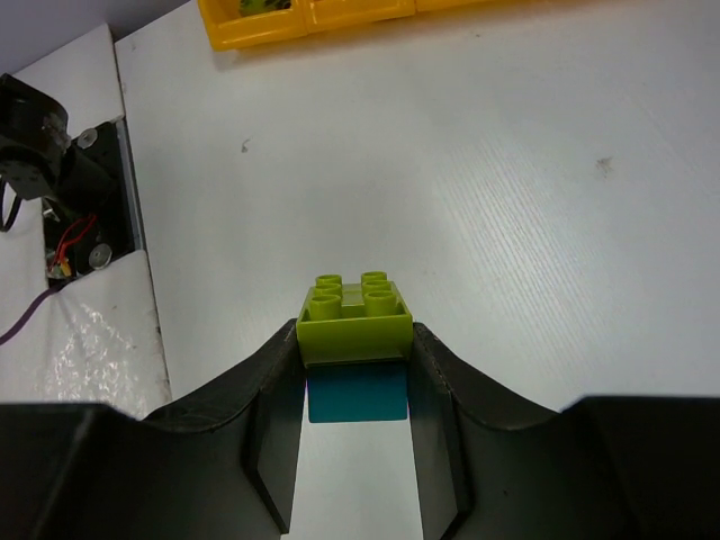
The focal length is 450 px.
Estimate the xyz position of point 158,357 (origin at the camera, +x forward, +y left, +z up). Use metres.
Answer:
(0.430, 0.193, -0.087)

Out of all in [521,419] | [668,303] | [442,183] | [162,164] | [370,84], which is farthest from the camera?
[162,164]

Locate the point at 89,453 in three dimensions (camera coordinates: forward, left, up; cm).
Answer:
(3.7, 2.3, -1.6)

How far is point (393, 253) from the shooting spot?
1.310ft

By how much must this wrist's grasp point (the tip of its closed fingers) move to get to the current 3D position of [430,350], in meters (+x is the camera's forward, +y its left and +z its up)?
(-0.037, -0.019, 0.000)

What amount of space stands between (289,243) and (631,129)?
32.1cm

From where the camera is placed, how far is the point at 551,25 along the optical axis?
0.433 metres

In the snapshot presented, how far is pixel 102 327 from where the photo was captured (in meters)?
0.459

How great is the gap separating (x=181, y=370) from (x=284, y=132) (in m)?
0.267

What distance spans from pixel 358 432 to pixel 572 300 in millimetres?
199

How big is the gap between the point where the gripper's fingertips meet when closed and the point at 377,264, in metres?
0.253

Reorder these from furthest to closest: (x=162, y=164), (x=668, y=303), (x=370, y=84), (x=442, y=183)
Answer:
1. (x=162, y=164)
2. (x=370, y=84)
3. (x=442, y=183)
4. (x=668, y=303)

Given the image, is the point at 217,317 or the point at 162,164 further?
the point at 162,164

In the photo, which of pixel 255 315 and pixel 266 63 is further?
pixel 266 63

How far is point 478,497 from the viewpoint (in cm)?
6.2

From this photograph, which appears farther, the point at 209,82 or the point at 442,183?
the point at 209,82

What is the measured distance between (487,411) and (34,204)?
64.9 centimetres

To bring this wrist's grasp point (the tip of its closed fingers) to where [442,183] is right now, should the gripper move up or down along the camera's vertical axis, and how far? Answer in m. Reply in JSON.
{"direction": "up", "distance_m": 0.099}

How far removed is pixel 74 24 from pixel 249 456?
760 millimetres

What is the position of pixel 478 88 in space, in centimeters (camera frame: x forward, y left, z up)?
(43.2, -12.0, 17.6)

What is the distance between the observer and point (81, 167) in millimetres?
464

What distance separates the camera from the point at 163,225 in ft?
1.586

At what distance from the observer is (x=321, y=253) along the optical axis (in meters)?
0.419

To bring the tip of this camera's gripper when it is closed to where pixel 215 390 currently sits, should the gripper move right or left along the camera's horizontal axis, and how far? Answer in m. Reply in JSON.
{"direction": "left", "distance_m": 0.028}

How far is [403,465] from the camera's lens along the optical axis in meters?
0.339

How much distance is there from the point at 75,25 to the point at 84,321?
0.440m

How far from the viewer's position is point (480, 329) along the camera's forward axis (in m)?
0.357
